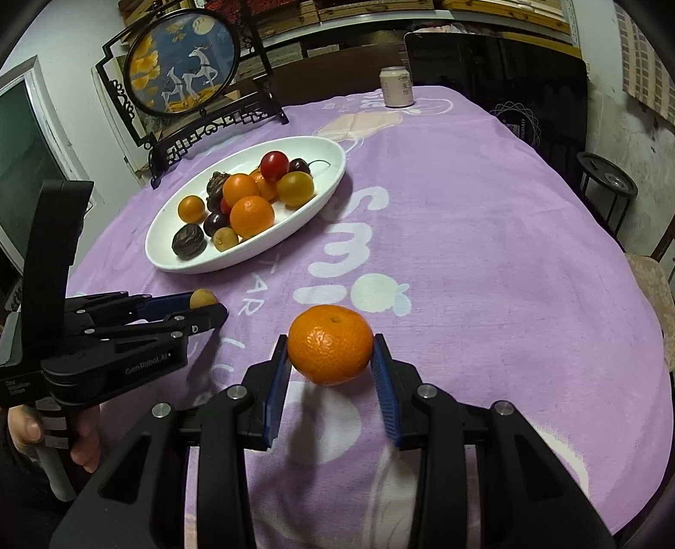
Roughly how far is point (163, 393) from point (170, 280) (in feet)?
0.43

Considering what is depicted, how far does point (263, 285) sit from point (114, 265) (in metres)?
0.31

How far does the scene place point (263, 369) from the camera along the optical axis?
9.0 cm

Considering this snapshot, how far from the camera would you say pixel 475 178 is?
232mm

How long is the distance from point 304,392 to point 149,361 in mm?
88

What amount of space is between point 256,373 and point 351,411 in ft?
0.22

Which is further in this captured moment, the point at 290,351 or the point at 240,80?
the point at 240,80

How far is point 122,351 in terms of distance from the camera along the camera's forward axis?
9.2 centimetres

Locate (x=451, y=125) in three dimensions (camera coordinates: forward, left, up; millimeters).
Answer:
(332, -176, 229)

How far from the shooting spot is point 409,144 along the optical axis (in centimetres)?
31.0

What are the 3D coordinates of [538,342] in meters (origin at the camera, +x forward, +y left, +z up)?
(0.117, -0.118, -0.039)

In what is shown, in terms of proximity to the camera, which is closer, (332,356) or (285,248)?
(332,356)

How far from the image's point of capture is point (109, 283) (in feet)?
0.91

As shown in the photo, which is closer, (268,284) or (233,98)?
(268,284)

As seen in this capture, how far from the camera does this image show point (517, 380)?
0.357 feet

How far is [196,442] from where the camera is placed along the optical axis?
60mm

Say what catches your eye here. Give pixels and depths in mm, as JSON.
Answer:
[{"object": "plate", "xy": [268, 239], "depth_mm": 200}]

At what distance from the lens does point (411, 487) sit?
0.09 meters
